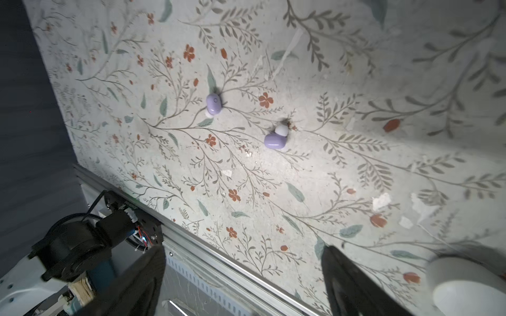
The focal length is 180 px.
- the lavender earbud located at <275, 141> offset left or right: Right 2.7 cm
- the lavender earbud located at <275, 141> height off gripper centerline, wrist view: Up 2.4 cm
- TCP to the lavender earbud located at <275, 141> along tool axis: 9.4 cm
